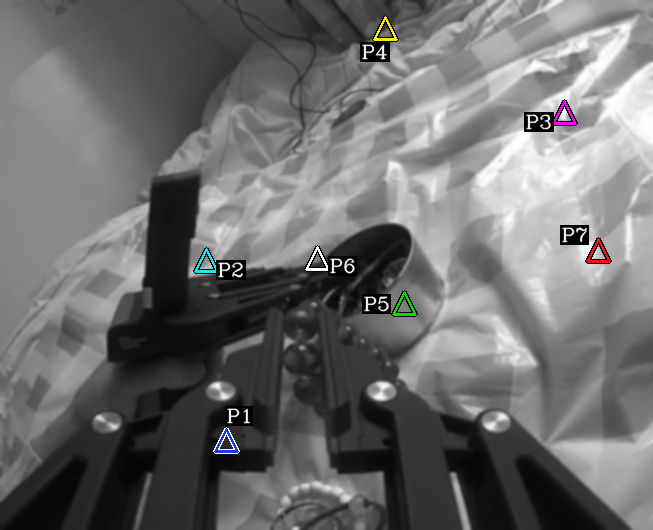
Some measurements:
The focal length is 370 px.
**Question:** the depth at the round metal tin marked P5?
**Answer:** Somewhere near 23.0 centimeters.

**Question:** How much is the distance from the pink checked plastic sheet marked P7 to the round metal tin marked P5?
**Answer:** Just about 12.5 centimeters.

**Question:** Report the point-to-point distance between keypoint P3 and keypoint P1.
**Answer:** Just about 34.6 centimeters.

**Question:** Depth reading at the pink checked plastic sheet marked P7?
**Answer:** Roughly 15.9 centimeters from the viewpoint.

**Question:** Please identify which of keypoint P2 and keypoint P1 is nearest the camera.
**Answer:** keypoint P1

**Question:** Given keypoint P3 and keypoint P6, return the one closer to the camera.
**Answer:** Keypoint P3 is nearer.

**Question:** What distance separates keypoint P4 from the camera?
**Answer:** It's 70.4 centimeters away.

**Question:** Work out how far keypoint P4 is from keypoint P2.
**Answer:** Roughly 63.8 centimeters in a straight line.

